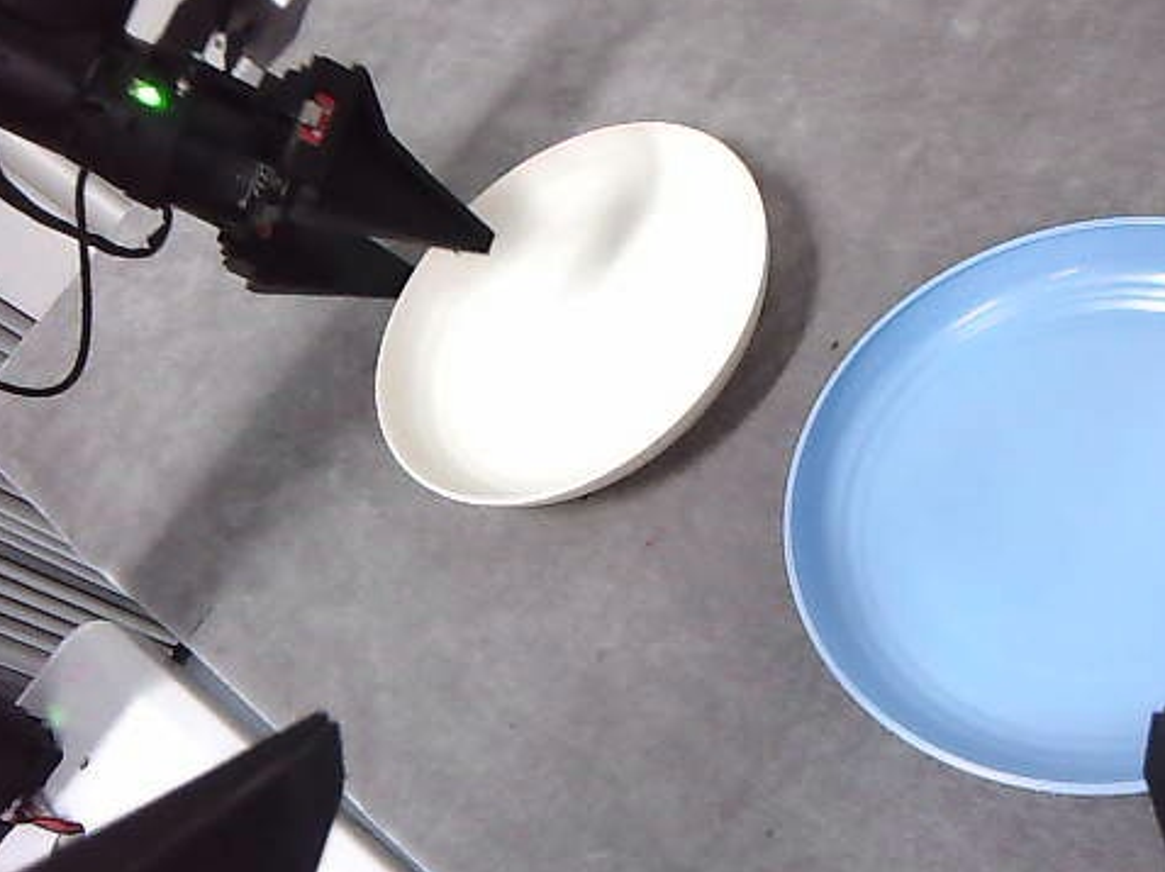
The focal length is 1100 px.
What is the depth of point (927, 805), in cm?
34.5
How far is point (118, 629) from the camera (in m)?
0.547
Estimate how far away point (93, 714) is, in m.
0.524
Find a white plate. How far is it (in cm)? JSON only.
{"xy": [554, 359], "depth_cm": 50.1}
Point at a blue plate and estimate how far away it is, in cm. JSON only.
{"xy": [1127, 473], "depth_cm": 36.0}
